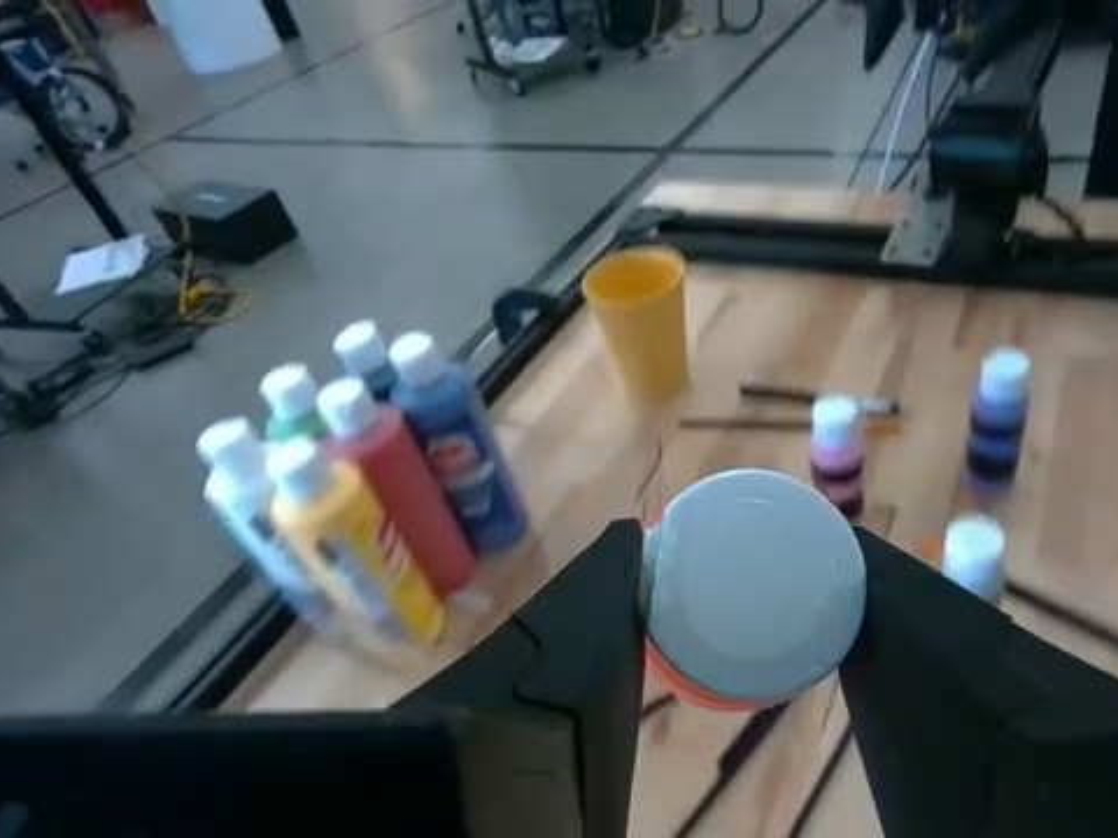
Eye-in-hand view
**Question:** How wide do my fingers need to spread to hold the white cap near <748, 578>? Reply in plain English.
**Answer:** Somewhere near 2.6 cm.

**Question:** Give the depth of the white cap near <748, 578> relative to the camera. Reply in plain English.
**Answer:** The camera is 8.8 cm from the white cap near <748, 578>.

